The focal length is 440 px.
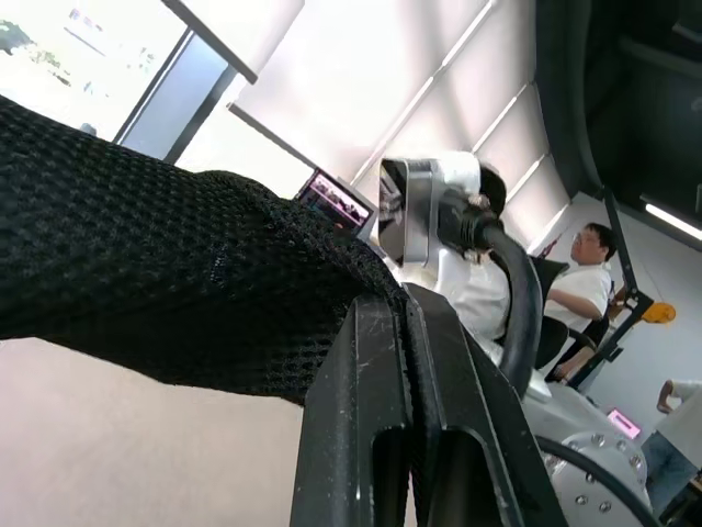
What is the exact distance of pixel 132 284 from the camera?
9.1cm

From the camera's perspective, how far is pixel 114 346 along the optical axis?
96 mm

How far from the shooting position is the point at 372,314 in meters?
0.08

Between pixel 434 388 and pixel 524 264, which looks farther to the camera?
pixel 524 264

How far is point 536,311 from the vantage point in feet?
0.37

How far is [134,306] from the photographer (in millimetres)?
92

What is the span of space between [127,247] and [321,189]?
3.448 feet

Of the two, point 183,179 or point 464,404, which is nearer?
point 464,404

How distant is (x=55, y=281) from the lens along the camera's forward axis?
3.40 inches

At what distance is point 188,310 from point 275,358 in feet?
0.08

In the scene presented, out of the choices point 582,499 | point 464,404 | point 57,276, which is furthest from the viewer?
point 582,499

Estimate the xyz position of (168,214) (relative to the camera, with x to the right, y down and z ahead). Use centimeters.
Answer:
(-4.4, -1.2, 10.1)

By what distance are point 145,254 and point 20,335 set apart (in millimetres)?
30

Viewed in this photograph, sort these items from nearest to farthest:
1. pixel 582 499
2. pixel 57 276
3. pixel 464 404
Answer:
pixel 464 404 < pixel 57 276 < pixel 582 499

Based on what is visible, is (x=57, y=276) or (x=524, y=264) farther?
(x=524, y=264)

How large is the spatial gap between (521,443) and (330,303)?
0.176 ft

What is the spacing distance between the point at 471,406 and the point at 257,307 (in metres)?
0.06

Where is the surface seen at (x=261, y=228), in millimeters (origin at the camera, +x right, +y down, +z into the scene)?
(-23, -9, 108)

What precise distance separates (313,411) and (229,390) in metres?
0.05

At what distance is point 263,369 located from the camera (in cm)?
10.6

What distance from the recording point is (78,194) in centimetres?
9.5

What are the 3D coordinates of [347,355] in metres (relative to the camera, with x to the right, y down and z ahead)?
(-0.001, 0.014, 0.069)

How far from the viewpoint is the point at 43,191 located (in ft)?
0.30
